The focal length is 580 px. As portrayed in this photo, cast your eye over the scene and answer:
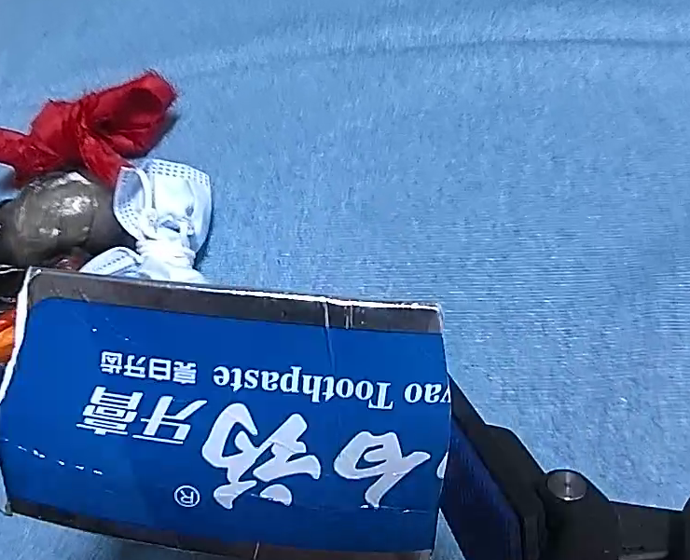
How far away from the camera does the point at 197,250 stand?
234 mm

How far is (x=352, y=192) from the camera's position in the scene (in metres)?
0.244

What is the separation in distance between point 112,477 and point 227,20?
1.071ft

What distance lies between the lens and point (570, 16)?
26.3 centimetres

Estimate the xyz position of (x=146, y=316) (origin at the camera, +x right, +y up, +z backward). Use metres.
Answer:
(-0.035, -0.007, -0.099)

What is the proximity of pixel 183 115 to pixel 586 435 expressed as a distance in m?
0.258

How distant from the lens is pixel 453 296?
0.684ft

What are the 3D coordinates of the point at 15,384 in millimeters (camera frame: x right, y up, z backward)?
(-59, -21, -91)

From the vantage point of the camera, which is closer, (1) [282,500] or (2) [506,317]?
(1) [282,500]

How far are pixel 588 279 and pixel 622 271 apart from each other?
0.54 inches

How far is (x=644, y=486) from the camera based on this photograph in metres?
0.156

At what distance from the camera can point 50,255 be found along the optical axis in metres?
0.223

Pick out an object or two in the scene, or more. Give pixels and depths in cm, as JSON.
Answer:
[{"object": "blue toothpaste box", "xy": [229, 408], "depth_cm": 9.7}]

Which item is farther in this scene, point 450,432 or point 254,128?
point 254,128

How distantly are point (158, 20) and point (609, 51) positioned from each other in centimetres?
30.9

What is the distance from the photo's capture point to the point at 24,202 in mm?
224

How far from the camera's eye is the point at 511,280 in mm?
206

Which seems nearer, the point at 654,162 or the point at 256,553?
the point at 256,553
